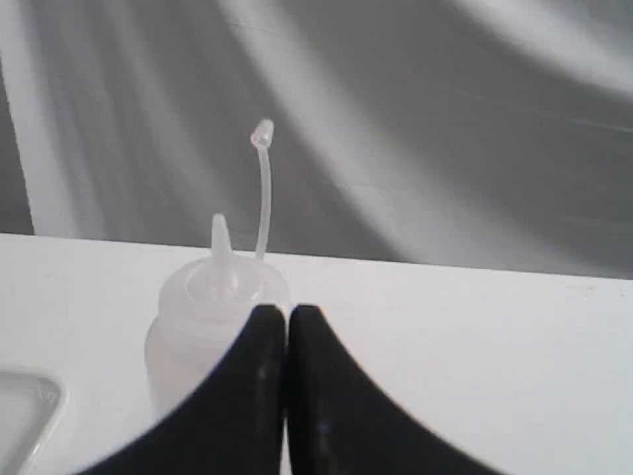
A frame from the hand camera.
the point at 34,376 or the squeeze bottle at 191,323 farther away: the point at 34,376
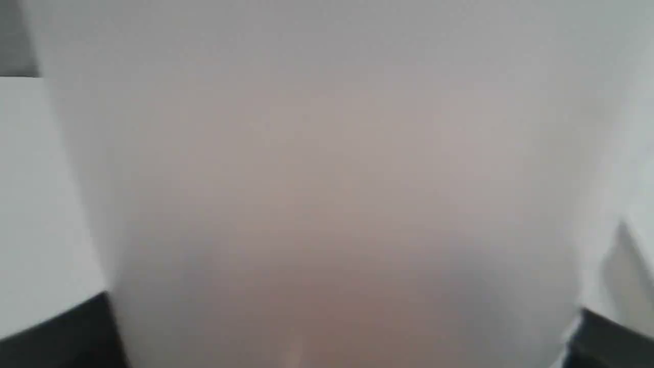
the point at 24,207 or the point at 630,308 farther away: the point at 24,207
